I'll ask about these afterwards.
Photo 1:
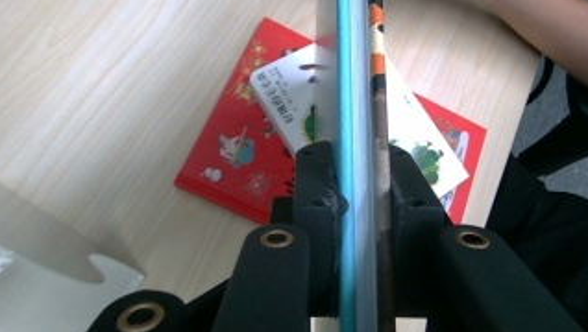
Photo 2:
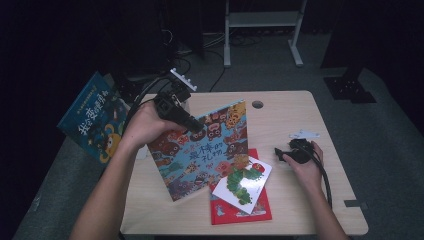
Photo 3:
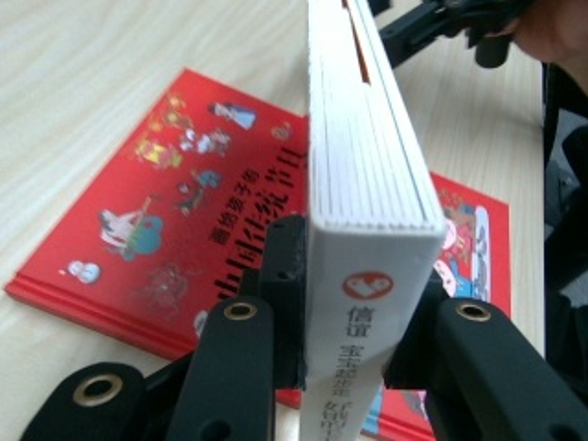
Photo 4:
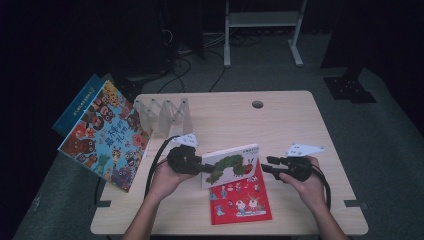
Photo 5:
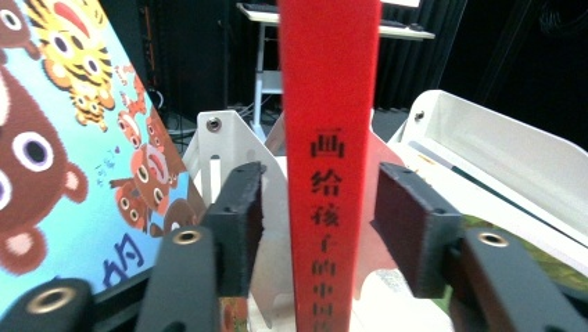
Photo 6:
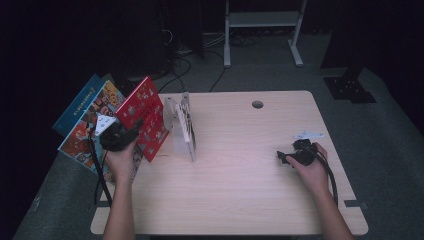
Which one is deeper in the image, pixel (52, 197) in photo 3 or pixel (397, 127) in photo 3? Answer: Pixel (52, 197) in photo 3
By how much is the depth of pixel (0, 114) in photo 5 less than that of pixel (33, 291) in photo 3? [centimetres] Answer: 9.9 cm
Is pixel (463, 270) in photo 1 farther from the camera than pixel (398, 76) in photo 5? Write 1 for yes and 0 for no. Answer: 0
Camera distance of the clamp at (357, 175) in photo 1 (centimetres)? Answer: 8.3 cm
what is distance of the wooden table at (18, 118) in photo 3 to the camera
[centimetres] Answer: 23.2 cm
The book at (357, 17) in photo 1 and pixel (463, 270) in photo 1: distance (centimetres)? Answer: 6.0 cm
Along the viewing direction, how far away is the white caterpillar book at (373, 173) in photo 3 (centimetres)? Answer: 6.1 cm
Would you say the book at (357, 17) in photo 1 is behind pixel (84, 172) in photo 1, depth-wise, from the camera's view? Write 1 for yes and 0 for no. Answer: 0
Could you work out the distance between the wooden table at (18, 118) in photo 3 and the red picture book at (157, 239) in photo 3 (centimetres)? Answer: 11.8 cm
